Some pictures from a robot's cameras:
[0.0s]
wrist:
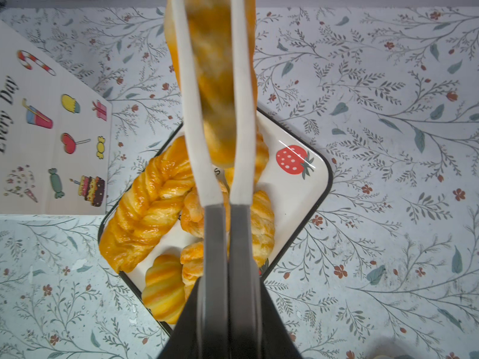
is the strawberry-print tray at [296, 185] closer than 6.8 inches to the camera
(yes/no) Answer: No
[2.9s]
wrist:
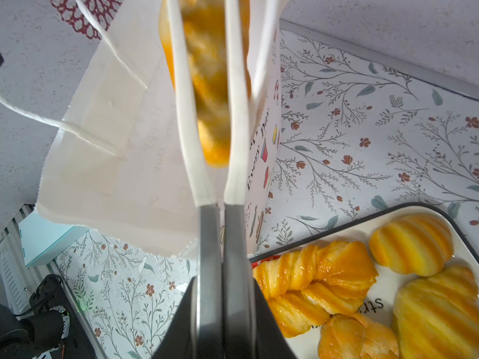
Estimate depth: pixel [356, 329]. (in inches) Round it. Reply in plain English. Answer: Pixel [356, 329] is at a depth of 10 inches.
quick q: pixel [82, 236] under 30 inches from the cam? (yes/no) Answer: Yes
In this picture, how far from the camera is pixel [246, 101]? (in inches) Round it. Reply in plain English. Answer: From the viewpoint of this photo, pixel [246, 101] is 3 inches away.
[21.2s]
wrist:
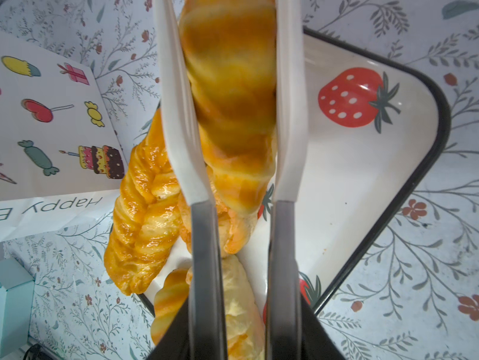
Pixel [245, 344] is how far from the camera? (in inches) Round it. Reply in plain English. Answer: Looking through the camera, pixel [245, 344] is about 7 inches away.
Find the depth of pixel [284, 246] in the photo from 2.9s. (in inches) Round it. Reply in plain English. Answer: The image puts pixel [284, 246] in the photo from 2.9s at a depth of 13 inches.
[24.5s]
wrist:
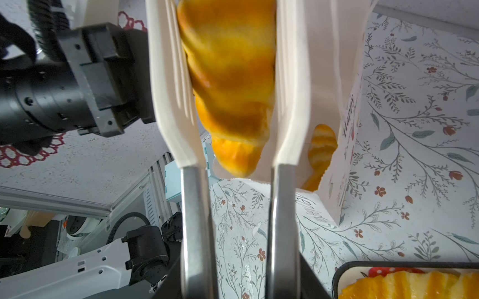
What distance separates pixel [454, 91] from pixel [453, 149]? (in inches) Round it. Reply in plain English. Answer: The segment joining pixel [454, 91] and pixel [453, 149] has a length of 4 inches.
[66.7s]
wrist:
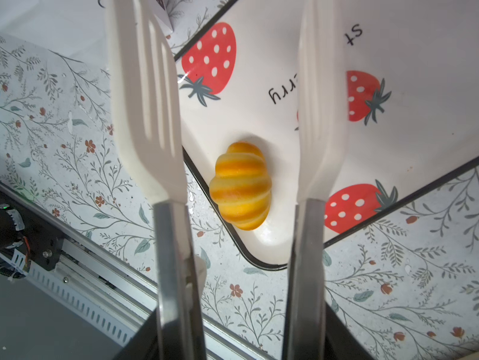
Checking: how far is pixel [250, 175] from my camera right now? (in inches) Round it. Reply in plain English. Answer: In this image, the depth of pixel [250, 175] is roughly 8 inches.
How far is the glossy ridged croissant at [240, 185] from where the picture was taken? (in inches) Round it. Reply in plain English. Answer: The depth of the glossy ridged croissant at [240, 185] is 8 inches.
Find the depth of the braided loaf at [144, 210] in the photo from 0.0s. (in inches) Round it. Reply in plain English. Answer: The estimated depth of the braided loaf at [144, 210] in the photo from 0.0s from the camera is 13 inches.
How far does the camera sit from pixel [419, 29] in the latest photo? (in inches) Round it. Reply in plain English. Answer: The distance from the camera to pixel [419, 29] in the latest photo is 7 inches.
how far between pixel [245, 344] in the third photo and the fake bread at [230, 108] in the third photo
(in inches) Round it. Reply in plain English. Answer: The vector from pixel [245, 344] in the third photo to the fake bread at [230, 108] in the third photo has a length of 8 inches.
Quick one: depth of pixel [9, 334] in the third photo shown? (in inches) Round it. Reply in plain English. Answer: The depth of pixel [9, 334] in the third photo shown is 17 inches.
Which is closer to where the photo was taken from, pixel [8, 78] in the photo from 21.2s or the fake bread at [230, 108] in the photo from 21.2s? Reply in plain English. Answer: Of pixel [8, 78] in the photo from 21.2s and the fake bread at [230, 108] in the photo from 21.2s, nearest the camera position is the fake bread at [230, 108] in the photo from 21.2s.
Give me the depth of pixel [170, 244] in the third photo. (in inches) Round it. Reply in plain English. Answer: Seen from the camera, pixel [170, 244] in the third photo lies at a depth of 10 inches.
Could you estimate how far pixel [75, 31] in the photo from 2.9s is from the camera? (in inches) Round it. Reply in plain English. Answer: Pixel [75, 31] in the photo from 2.9s appears at a camera distance of 16 inches.
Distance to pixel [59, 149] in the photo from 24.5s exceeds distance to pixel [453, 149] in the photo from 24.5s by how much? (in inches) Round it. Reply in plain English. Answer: Relative to pixel [453, 149] in the photo from 24.5s, pixel [59, 149] in the photo from 24.5s is further back by 7 inches.
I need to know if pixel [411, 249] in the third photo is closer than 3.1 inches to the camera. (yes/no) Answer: No
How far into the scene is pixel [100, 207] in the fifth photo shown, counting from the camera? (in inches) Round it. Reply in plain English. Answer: The z-distance from the camera to pixel [100, 207] in the fifth photo shown is 12 inches.
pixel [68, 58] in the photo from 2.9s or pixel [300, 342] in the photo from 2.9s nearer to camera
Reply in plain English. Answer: Of the two, pixel [68, 58] in the photo from 2.9s and pixel [300, 342] in the photo from 2.9s, the one nearest the camera is pixel [300, 342] in the photo from 2.9s.
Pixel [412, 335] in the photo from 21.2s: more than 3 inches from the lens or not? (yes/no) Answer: Yes
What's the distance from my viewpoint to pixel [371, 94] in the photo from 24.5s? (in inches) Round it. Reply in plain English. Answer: The depth at pixel [371, 94] in the photo from 24.5s is 16 inches.
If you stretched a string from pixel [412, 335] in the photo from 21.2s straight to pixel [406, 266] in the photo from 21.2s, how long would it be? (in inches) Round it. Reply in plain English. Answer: Pixel [406, 266] in the photo from 21.2s lies at a distance from pixel [412, 335] in the photo from 21.2s of about 2 inches.
